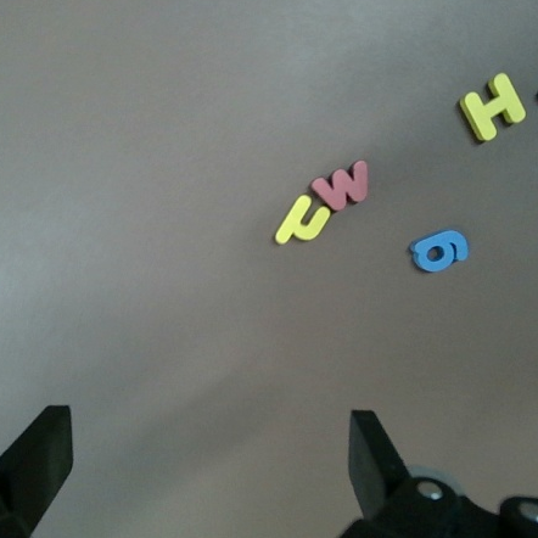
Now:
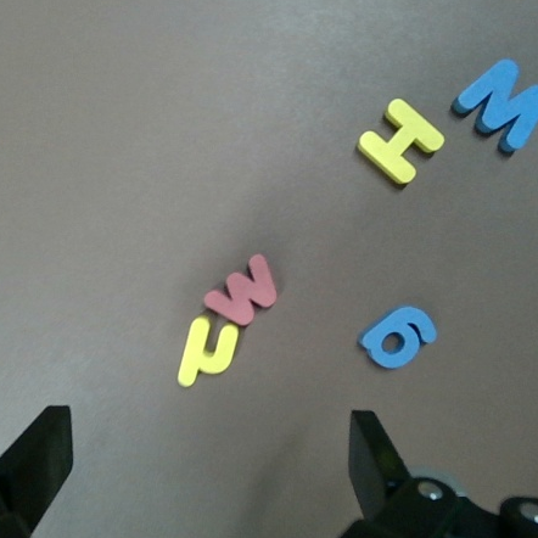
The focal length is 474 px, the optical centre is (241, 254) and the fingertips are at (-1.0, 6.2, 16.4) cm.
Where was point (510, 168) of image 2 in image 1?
out of view
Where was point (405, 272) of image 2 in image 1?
[461, 206]
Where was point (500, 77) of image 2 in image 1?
out of view
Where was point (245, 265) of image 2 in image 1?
[349, 167]
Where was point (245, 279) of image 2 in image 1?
[347, 176]
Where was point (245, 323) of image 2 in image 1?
[337, 209]
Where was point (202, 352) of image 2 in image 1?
[299, 221]
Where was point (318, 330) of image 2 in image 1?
[385, 229]
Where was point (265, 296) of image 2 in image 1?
[358, 193]
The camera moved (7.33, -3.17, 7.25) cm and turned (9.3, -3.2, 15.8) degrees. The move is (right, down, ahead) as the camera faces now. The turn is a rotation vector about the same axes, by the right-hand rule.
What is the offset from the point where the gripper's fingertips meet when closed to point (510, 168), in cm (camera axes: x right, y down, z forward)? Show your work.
Same point in image 1: out of view, so can't triangulate
Depth by eye ≈ 23.1 cm
Right of the camera ≈ 13.3 cm
Down from the camera ≈ -4.2 cm
Offset = (right, down, depth) - fingertips = (13.3, -4.2, 23.1) - (-1.0, 6.2, 16.4) = (14.3, -10.4, 6.7) cm
Is that point where the fingertips would close? no
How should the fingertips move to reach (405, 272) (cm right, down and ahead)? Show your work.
Same point in image 1: (461, 206)
Lens distortion: small
With the camera's turn undone = (461, 206) rotated by (-9.3, 3.2, -15.8) degrees = (479, 219)
Parallax in x = 479 - 405 = 74 px
Pixels from centre = 479 - 241 = 238 px
Depth = (focal length * move right - pixels from centre * move ahead) / parallax = (474 * 7.33 - 238 * 7.25) / 74 = (3474.42 - 1725.5) / 74 = 1748.92 / 74 = 23.6 cm
Right of the camera = (x - centre x) * depth / focal length = (405 - 241) * 23.6 / 474 = 8.2 cm
Down from the camera = (y - centre y) * depth / focal length = (272 - 254) * 23.6 / 474 = 0.9 cm
Offset = (right, down, depth) - fingertips = (8.2, 0.9, 23.6) - (-1.0, 6.2, 16.4) = (9.2, -5.3, 7.2) cm
Is that point where the fingertips would close? no
